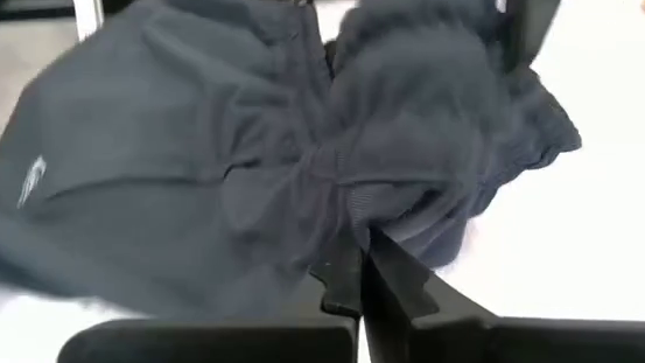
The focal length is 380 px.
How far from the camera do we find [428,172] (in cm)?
11.3

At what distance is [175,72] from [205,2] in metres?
0.089

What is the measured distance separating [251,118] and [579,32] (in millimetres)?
381

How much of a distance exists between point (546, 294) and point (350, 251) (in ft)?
0.731

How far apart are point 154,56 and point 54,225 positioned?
0.168 meters

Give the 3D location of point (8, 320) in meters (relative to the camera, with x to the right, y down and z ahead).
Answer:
(-0.209, 0.093, 0.248)

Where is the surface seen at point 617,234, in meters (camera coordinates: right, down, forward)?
(0.211, 0.038, 0.271)

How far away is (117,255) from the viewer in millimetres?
250

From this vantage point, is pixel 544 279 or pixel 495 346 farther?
pixel 544 279

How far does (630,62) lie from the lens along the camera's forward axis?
0.384 meters

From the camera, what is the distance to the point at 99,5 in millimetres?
421

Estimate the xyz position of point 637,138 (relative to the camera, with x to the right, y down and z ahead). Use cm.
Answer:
(27.0, -3.7, 32.4)

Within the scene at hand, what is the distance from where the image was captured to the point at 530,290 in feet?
0.823

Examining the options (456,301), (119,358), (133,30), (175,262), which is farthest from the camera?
(133,30)

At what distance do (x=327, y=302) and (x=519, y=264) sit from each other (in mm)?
244

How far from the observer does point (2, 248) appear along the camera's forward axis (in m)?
0.246

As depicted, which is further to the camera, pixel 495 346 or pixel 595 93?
pixel 595 93

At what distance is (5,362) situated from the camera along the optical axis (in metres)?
0.232

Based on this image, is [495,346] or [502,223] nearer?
[495,346]

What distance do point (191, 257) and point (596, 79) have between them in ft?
1.335

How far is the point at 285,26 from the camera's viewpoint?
359mm

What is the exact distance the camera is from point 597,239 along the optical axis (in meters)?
0.270

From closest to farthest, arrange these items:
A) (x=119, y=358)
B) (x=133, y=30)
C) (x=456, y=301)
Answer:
1. (x=119, y=358)
2. (x=456, y=301)
3. (x=133, y=30)
